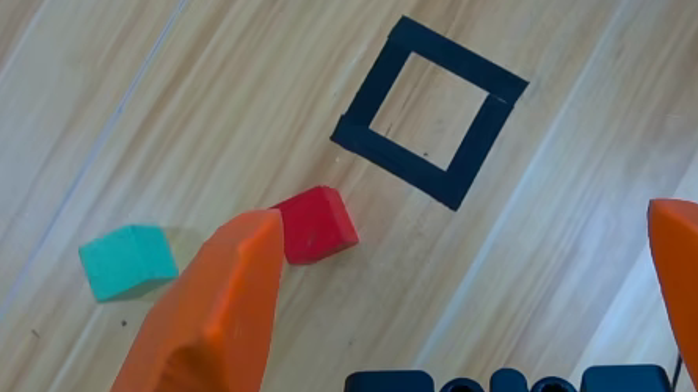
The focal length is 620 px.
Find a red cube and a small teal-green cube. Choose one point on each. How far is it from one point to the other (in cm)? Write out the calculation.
Red cube: at (320, 228), depth ≈ 38.9 cm
Small teal-green cube: at (127, 262), depth ≈ 40.3 cm
Offset in the image plane ≈ 13.2 cm
Depth offset = 40.3 - 38.9 = 1.4 cm
Total distance = sqrt(offset in the image plane^2 + depth offset^2) = sqrt(13.2^2 + 1.4^2) = 13.3 cm
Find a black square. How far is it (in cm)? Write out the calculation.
Location: (410, 38)
Edges: (394, 173), (464, 47)
Size in pixels = sqrt((464 - 394)^2 + (173 - 47)^2) = 144 px
True size ≈ 10.1 cm
Depth = focal length * true size / size in pixels = 620 * 10.1 / 144 = 43.5 cm
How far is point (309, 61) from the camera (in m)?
0.444
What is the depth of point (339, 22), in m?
0.444
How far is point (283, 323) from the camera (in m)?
0.428
